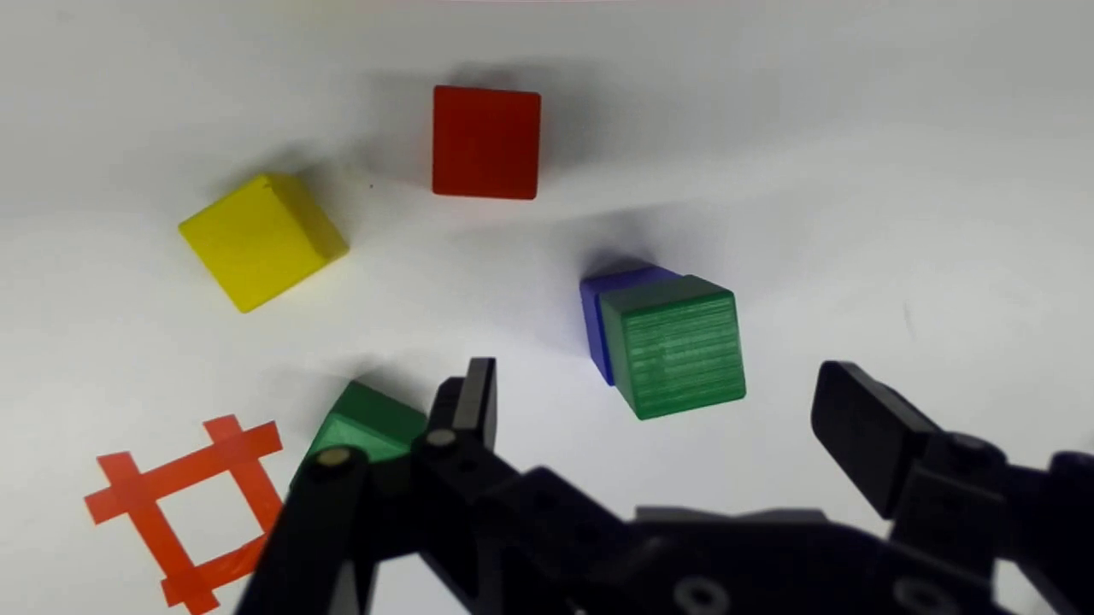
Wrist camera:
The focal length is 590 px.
(1) Scanning the image from left to right, is the green block located at 670,317 passed before the yellow cube located at 263,237?
Solution: no
(2) Seen from the camera, is the motion right or left when the hand shifts sideways from where the red cube located at 484,118 is to where the yellow cube located at 263,237 is?
Solution: left
(3) If a robot asked for the item further right, in the camera's view, chose wrongly, which did it take, the green block located at 670,317 or the red cube located at 484,118?
Solution: the red cube
